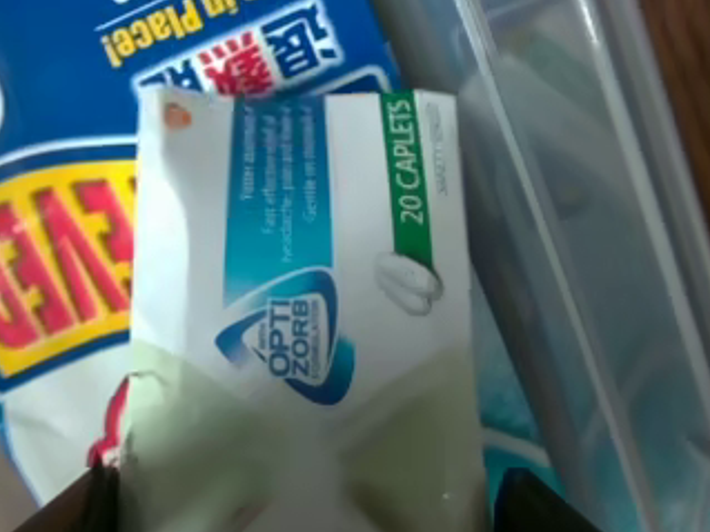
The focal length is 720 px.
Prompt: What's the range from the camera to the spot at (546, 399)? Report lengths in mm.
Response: 183

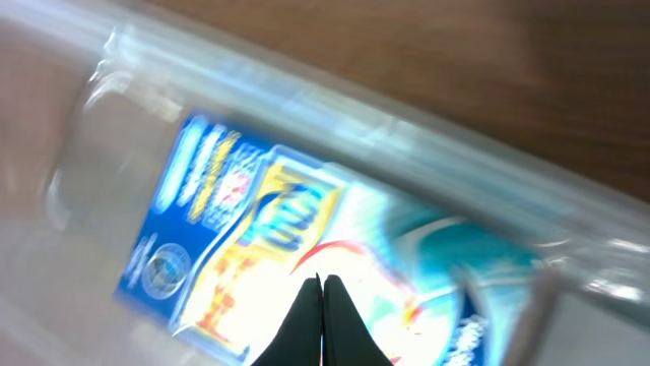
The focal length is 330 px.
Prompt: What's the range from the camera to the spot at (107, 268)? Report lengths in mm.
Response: 203

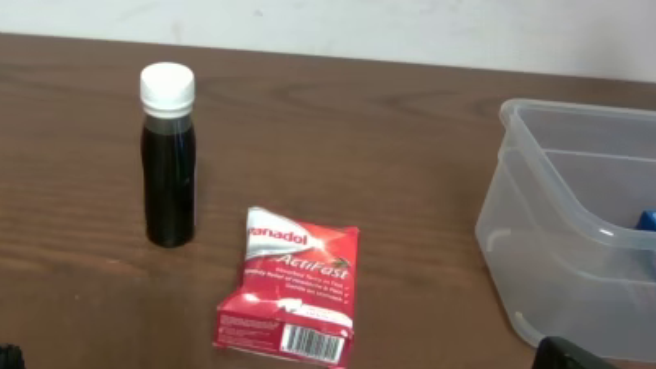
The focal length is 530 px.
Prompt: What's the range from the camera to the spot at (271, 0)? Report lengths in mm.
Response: 567

